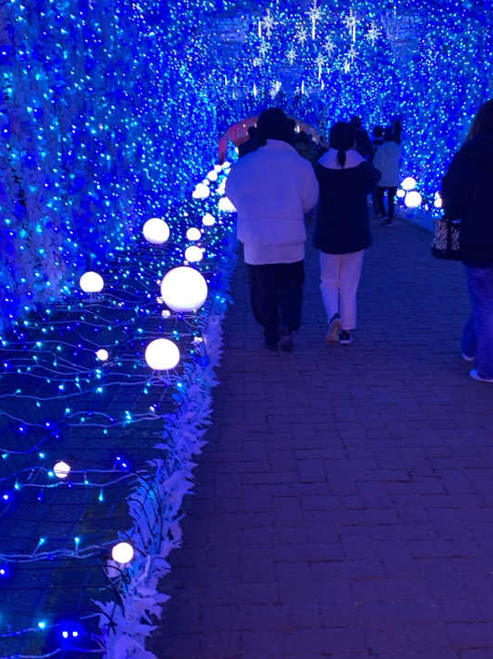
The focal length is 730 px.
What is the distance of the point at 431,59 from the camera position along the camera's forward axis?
57.8ft

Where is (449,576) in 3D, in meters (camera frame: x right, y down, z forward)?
(0.90, 1.09, 3.14)

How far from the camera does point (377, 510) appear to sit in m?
3.78

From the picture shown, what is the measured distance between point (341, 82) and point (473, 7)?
1648 cm

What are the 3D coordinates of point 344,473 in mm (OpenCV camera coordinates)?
(575, 848, 4247)

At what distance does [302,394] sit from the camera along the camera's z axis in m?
5.65

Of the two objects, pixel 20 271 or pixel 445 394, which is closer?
pixel 445 394

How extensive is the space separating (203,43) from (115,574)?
21.5m

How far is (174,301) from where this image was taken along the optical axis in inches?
253

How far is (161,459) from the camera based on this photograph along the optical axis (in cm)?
432

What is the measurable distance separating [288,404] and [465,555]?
2.31 metres

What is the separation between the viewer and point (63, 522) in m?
3.76

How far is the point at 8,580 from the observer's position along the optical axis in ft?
10.6

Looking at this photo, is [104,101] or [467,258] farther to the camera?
[104,101]

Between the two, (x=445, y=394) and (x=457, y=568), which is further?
(x=445, y=394)

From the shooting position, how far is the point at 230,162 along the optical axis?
80.2 ft

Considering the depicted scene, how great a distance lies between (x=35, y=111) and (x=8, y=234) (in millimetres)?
1548

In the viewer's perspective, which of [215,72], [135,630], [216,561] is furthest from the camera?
[215,72]

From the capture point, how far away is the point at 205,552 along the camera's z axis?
136 inches

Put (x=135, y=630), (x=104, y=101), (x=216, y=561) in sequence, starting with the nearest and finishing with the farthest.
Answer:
(x=135, y=630) → (x=216, y=561) → (x=104, y=101)

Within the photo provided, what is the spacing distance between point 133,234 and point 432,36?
965 centimetres

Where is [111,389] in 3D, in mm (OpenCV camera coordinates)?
(-1041, 467, 5703)

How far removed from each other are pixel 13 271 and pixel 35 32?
2517 mm
